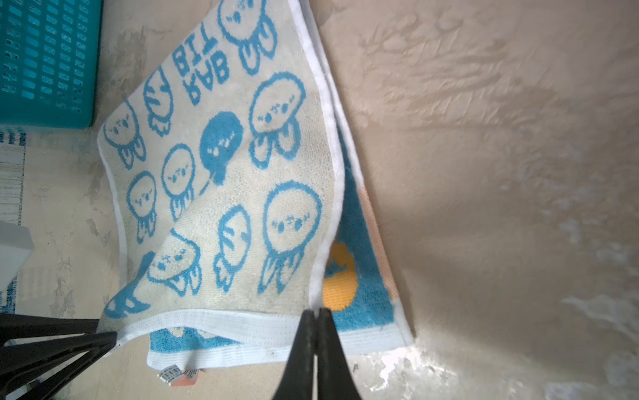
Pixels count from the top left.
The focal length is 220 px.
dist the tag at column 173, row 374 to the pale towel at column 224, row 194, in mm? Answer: 154 mm
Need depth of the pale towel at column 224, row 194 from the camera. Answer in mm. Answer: 175 mm
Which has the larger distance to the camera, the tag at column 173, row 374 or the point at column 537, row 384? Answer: The tag at column 173, row 374
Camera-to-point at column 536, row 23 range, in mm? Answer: 102 mm
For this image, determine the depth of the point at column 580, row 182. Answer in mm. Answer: 94 mm
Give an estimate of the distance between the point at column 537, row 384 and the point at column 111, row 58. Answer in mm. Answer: 473 mm
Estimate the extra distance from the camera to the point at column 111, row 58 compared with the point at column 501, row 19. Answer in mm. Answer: 180 mm
